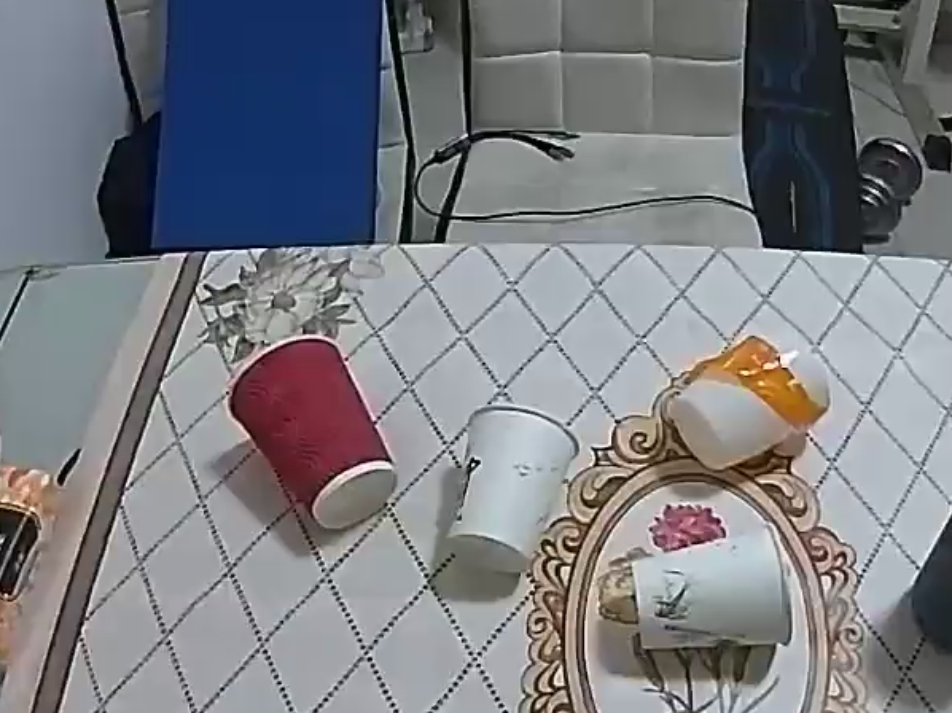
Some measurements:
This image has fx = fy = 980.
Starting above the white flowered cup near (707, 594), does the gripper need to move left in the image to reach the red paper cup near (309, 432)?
yes

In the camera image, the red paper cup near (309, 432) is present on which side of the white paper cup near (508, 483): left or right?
left

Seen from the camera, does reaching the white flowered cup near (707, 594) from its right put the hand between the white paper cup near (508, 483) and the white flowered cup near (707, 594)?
no

